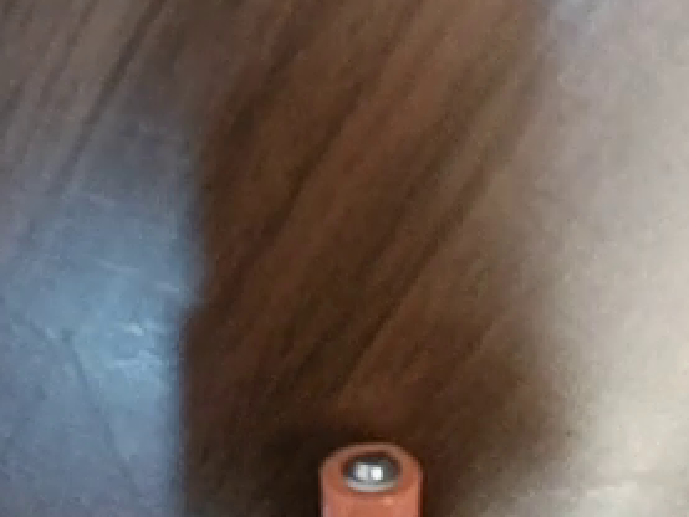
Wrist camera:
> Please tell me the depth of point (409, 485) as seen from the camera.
Depth: 85 mm.
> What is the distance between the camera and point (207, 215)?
About 85 mm.
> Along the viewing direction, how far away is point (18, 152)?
Point (18, 152) sits about 84 mm away.
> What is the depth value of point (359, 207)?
Point (359, 207) sits about 84 mm away.
